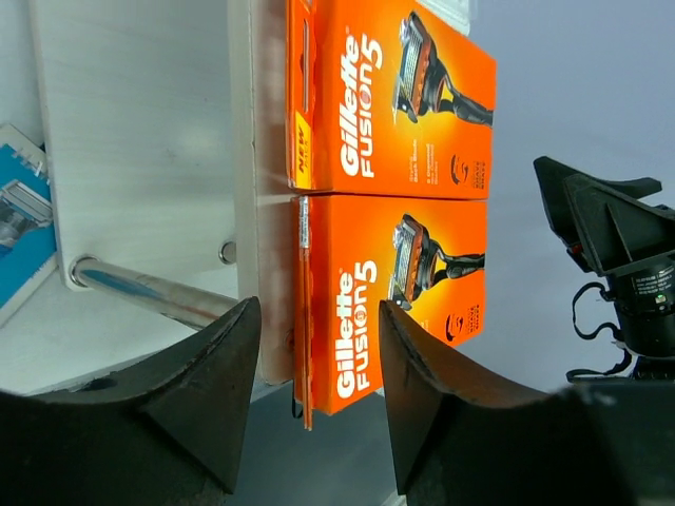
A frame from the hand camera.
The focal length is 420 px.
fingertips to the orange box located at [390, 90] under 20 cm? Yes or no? yes
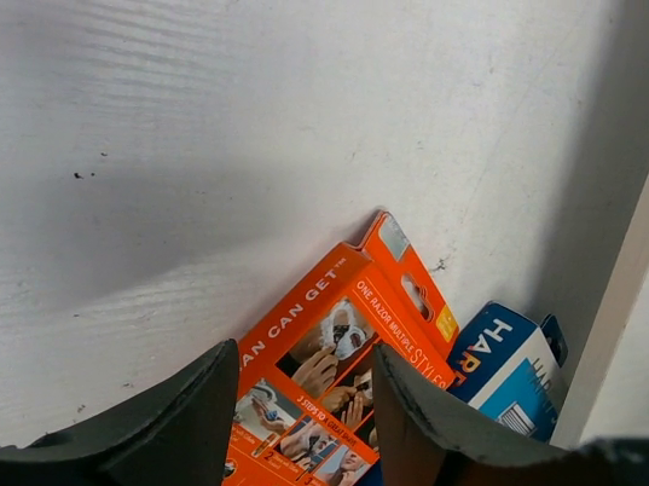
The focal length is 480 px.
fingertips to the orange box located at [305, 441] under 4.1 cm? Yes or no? no
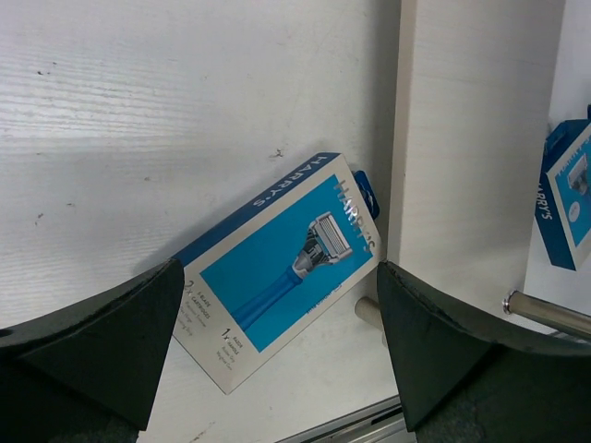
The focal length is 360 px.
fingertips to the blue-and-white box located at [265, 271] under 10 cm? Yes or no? no
